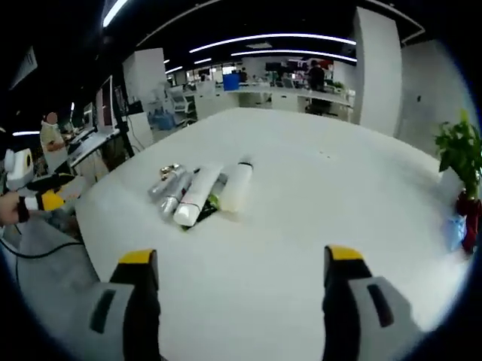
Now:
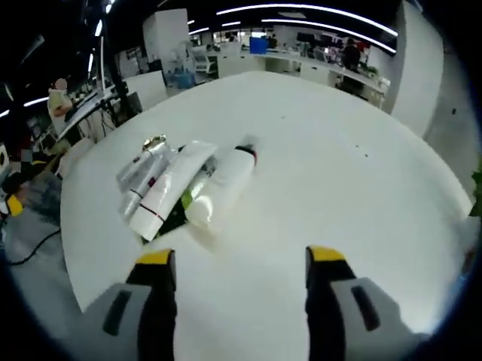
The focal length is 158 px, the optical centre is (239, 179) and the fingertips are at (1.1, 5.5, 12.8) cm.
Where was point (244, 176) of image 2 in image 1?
[248, 181]
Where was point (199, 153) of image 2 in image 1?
[214, 170]
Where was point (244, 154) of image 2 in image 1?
[245, 166]
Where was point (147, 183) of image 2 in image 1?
[181, 191]
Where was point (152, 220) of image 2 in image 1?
[194, 211]
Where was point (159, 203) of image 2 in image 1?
[197, 200]
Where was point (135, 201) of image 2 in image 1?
[173, 202]
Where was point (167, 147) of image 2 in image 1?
[185, 170]
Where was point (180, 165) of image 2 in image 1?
[203, 178]
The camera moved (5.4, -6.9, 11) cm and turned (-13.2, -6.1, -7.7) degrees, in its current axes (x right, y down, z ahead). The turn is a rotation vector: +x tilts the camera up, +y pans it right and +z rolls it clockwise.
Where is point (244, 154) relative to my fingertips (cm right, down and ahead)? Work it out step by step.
In image 1: (245, 166)
Lens distortion: small
With the camera's turn undone = (245, 166) rotated by (13.2, 6.1, 7.7) degrees = (267, 130)
Shift in y = 130 - 154 = -24 px
Pixels from centre = 130 - 179 = -49 px
Depth = (focal length * move down - pixels from centre * move ahead) / shift = (158 * (-6.9) - (-49) * 11) / (-24) = (-1090.2 - (-539)) / (-24) = -551.2 / (-24) = 23.0 cm
Right of the camera = (x - centre x) * depth / focal length = (244 - 239) * 23.0 / 158 = 0.7 cm
Down from the camera = (y - centre y) * depth / focal length = (154 - 179) * 23.0 / 158 = -3.6 cm
From the fingertips = (right, down, depth) - fingertips = (0.7, -3.6, 23.0) - (1.1, 5.5, 12.8) = (-0.4, -9.1, 10.2) cm
Is that point where the fingertips would close? no
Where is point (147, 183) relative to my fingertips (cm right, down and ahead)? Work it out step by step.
In image 1: (181, 191)
Lens distortion: too large to triangulate
Depth: about 21.1 cm
Right of the camera: about -13.9 cm
Down from the camera: about 0.6 cm
From the fingertips = (right, down, depth) - fingertips = (-13.9, 0.6, 21.1) - (1.1, 5.5, 12.8) = (-15.0, -4.9, 8.3) cm
Is that point where the fingertips would close? no
